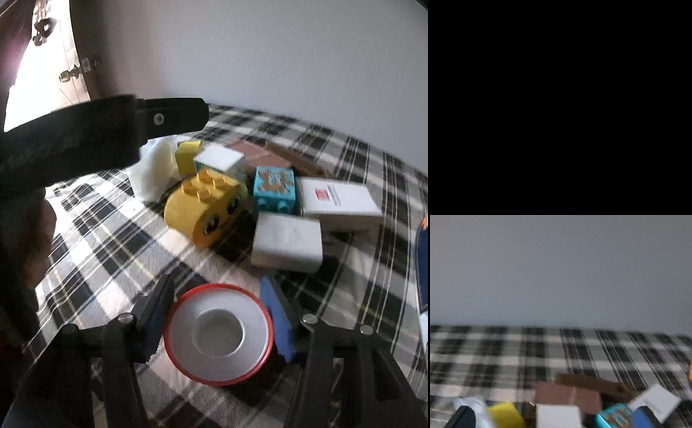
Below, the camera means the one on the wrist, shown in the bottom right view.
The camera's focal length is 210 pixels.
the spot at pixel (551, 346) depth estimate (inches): 13.6
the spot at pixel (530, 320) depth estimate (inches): 15.8
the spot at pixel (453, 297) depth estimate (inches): 14.2
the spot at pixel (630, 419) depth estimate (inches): 6.9
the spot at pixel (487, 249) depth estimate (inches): 13.3
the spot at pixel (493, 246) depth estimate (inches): 13.2
